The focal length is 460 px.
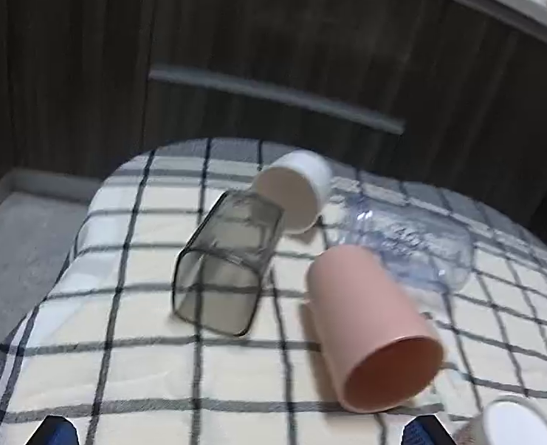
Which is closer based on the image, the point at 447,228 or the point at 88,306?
the point at 88,306

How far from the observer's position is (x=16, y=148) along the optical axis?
1097 millimetres

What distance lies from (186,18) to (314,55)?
28.4 cm

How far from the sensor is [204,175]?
492mm

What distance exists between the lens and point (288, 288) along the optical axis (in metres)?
0.368

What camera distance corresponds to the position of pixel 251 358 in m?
0.297

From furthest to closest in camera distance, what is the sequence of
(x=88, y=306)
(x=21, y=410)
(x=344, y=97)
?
1. (x=344, y=97)
2. (x=88, y=306)
3. (x=21, y=410)

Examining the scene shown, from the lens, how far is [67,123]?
1056 mm

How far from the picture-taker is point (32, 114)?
1.042m

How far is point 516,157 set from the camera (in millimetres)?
1004

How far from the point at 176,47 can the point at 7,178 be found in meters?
0.605

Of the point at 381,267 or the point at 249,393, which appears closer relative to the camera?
the point at 249,393

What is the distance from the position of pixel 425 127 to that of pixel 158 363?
89.9 centimetres

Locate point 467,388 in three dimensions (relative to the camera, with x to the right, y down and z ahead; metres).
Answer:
(0.157, 0.125, 0.320)

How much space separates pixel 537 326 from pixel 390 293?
0.800 feet

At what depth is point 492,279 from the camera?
18.10 inches

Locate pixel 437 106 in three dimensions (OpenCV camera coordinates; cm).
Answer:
(37.3, -27.3, 97.2)

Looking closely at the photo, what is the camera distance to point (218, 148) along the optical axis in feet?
1.820

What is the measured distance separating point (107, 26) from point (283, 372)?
3.013 ft

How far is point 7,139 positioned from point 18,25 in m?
0.319

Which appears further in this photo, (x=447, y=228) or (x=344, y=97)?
(x=344, y=97)

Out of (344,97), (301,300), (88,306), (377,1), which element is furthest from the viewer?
(344,97)

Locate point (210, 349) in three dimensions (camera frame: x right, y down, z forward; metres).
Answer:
(-0.043, 0.085, 0.295)
